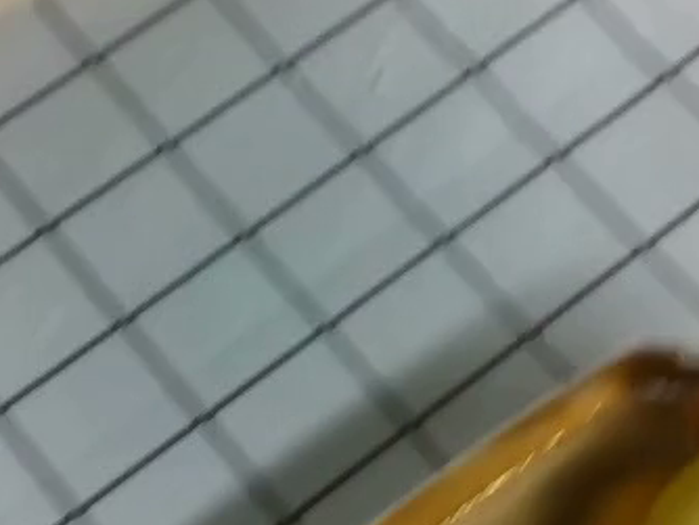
Operator: Estimate depth: the surface at x=672, y=367.
Robot: Approx. 14.8 inches
Operator: What's the spatial distance between the surface at x=227, y=415 and the surface at x=185, y=415?
Robot: Approx. 0.5 inches
Operator: Depth reading at the surface at x=15, y=224?
Robot: Approx. 15.7 inches
